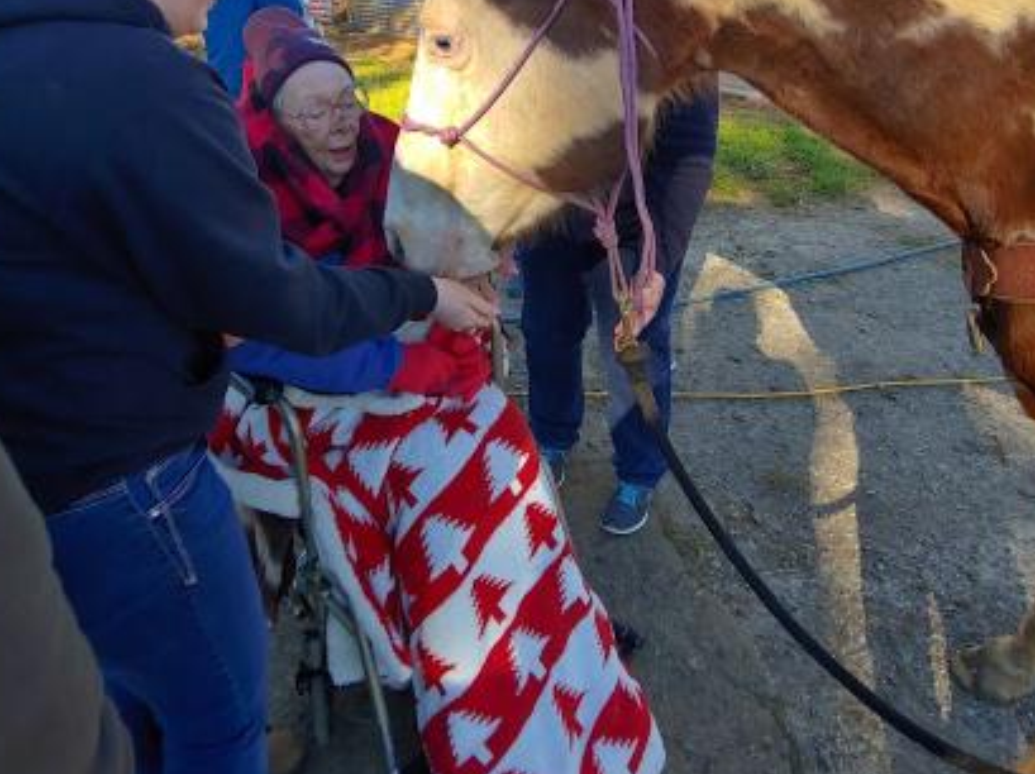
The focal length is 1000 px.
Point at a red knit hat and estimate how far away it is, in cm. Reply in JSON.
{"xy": [282, 49], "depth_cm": 173.7}
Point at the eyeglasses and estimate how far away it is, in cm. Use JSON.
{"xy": [327, 110], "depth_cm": 170.2}
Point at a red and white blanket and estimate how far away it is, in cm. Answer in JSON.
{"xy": [466, 618], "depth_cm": 151.3}
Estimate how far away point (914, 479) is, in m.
2.455
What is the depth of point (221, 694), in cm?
125.2
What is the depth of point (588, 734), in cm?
155.4
